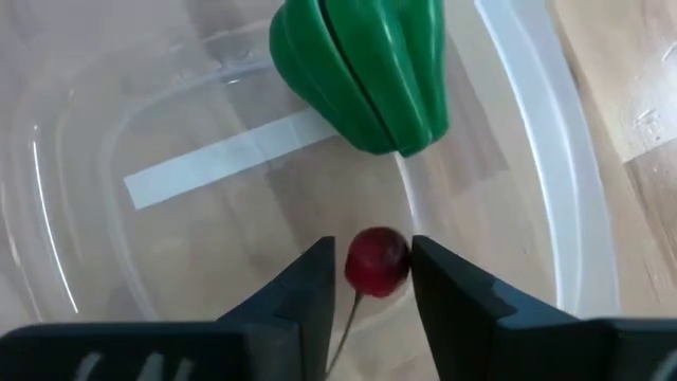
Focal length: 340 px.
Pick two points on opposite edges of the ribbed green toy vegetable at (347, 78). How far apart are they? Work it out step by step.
True size: about 4.3 cm
Edges: (282, 78), (444, 78)
Size in pixels = 444 - 282 = 162 px
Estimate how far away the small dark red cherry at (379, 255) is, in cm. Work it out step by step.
True size: about 2.1 cm
Edges: (371, 295), (385, 227)
Size in pixels = sqrt((385 - 371)^2 + (295 - 227)^2) = 69 px
Depth = focal length * true size / size in pixels = 340 * 2.1 / 69 = 10.3 cm
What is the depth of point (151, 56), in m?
0.12
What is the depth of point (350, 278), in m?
0.10
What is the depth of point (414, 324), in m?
0.13
